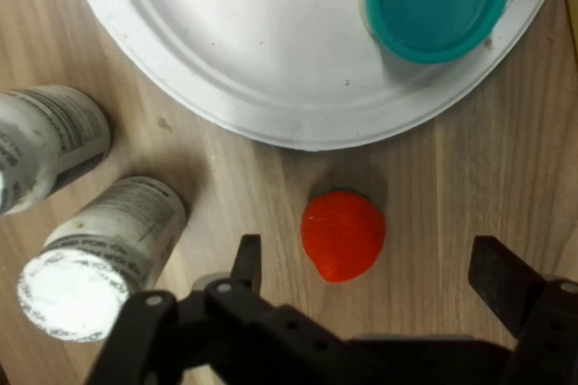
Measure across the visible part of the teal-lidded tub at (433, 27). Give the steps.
Physical span ≈ 4.3 cm
Edges: (371, 32), (491, 32)
Span in pixels = 491 − 371 = 120 px
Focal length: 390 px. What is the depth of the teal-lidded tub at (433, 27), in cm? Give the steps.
Depth = focal length × physical span ÷ span in pixels = 390 × 4.3 ÷ 120 = 14.0 cm
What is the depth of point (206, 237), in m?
0.227
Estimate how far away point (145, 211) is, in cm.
17.6
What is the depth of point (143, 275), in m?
0.155
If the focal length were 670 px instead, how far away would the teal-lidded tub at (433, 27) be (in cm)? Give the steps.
Depth = focal length × physical span ÷ span in pixels = 670 × 4.3 ÷ 120 = 24.0 cm
